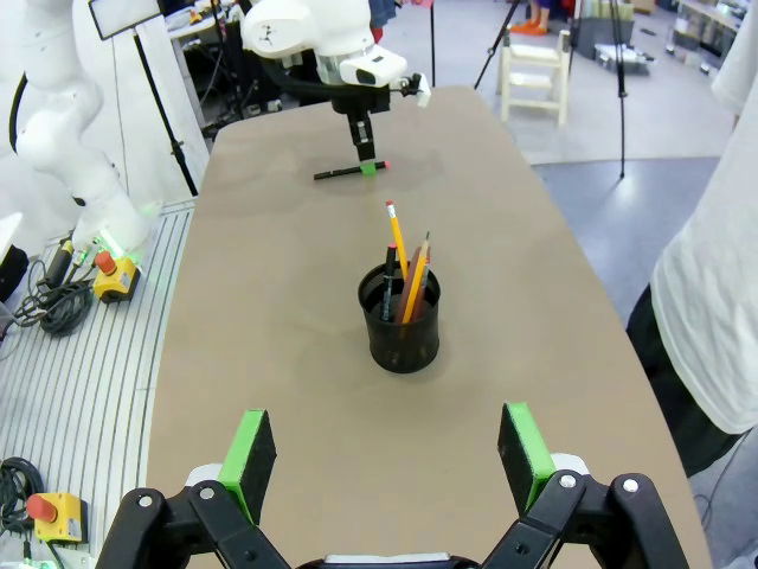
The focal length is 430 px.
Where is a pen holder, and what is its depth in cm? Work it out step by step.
Position in the image: (404, 349)
Edges: (399, 263), (399, 372)
Span in the image = 372 − 263 = 109 px
Physical span ≈ 12.1 cm
Distance from the camera = focal length × physical span / span in the image = 430 × 12.1 / 109 = 47.7 cm
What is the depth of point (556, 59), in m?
2.287
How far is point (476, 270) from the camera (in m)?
0.565
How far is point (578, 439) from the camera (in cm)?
40.6
